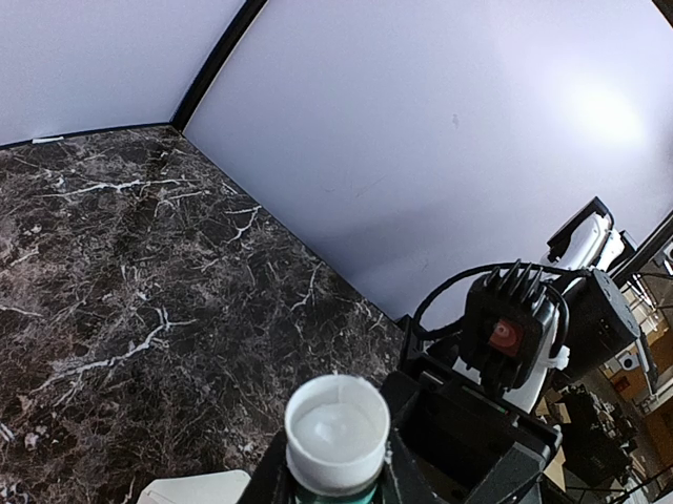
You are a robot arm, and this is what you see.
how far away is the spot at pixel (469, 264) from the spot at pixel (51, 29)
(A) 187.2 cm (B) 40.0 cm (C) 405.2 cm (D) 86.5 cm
D

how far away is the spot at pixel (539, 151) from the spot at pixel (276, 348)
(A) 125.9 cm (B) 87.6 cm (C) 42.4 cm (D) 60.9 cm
D

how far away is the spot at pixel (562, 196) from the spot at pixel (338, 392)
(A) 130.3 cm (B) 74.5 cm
B

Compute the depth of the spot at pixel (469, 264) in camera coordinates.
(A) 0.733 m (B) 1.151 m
A

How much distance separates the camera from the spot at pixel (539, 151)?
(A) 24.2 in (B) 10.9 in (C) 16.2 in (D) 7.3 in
A

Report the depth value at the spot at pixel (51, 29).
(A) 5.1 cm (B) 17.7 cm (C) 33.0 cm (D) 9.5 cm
C

